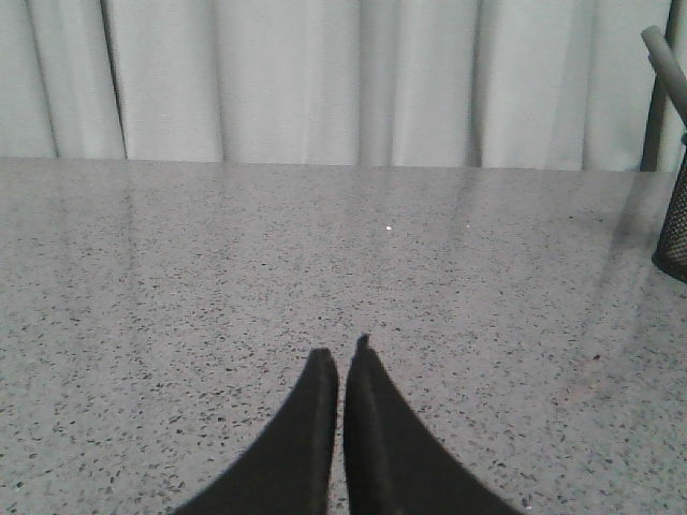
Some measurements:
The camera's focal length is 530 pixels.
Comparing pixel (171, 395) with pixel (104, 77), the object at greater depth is pixel (104, 77).
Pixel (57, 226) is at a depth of 42.3 centimeters.
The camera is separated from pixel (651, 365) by 28.4 centimeters.
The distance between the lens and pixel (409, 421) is 8.3 centimeters.
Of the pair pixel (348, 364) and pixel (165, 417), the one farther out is pixel (165, 417).
